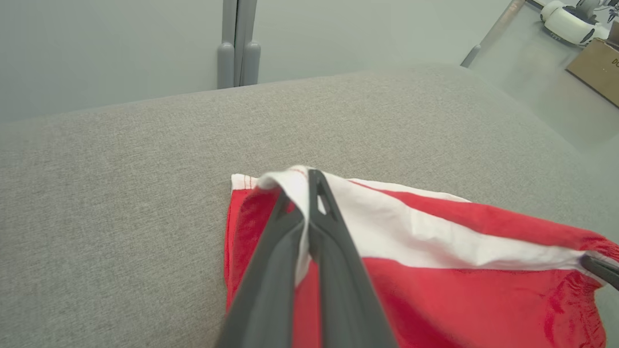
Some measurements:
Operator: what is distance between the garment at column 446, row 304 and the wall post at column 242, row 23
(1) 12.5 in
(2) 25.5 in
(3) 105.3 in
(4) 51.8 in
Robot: 2
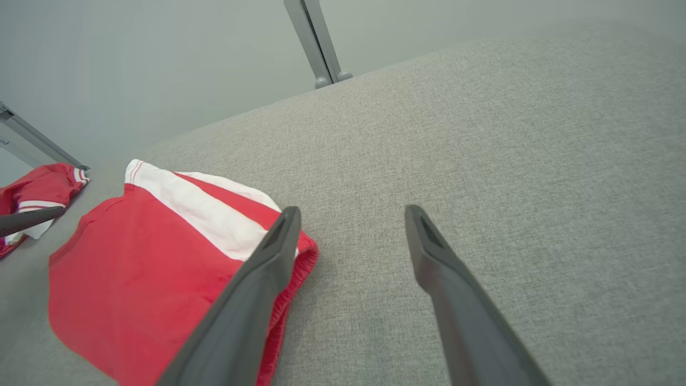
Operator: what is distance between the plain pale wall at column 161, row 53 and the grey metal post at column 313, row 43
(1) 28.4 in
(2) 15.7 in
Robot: 2
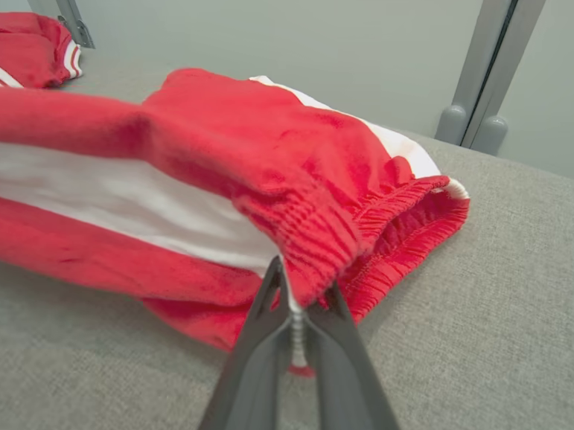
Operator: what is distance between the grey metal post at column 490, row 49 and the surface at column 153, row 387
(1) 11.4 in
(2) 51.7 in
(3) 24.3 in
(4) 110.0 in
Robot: 3
